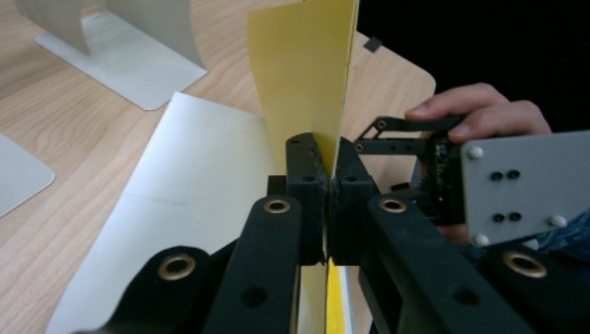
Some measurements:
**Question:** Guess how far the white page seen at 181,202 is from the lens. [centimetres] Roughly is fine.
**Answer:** 23 cm.

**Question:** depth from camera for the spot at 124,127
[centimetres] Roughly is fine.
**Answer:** 25 cm.

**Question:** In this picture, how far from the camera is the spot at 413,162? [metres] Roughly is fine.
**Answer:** 0.35 m.

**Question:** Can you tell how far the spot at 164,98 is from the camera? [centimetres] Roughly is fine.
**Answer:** 28 cm.

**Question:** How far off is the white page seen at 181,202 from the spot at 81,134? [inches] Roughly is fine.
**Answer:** 4 in.

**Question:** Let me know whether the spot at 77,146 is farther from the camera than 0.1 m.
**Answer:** Yes.

